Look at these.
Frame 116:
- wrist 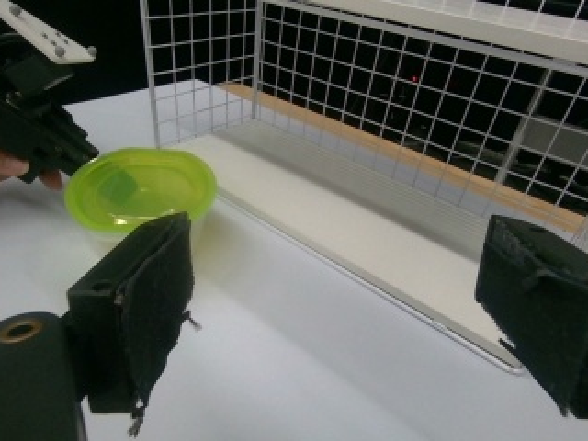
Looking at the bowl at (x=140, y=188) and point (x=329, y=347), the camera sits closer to point (x=329, y=347).
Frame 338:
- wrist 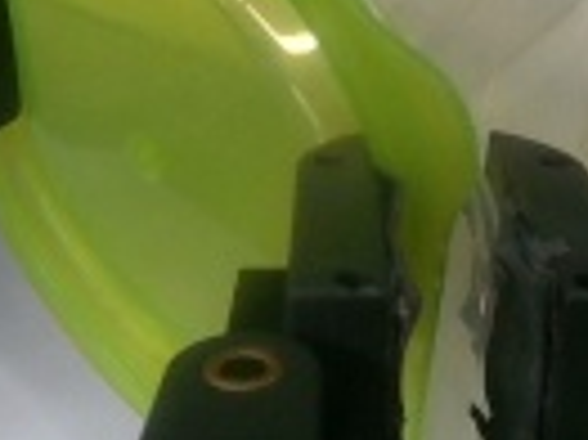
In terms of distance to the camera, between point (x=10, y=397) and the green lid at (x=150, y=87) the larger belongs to point (x=10, y=397).
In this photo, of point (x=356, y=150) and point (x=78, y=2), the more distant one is point (x=78, y=2).
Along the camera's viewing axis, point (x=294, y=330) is 7.7 centimetres out.
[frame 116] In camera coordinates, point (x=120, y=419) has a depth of 21.6 centimetres.
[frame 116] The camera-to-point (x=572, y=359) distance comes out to 6.8 centimetres.
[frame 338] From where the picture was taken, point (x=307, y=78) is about 11.8 centimetres away.
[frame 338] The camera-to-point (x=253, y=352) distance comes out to 7.3 centimetres.
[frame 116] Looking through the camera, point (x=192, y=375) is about 24.3 centimetres away.
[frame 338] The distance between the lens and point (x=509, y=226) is 8.9 centimetres.
